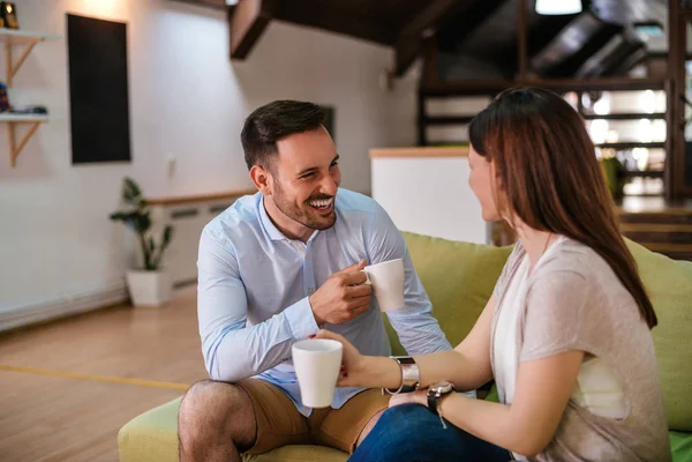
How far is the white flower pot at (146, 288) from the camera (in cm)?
600.4
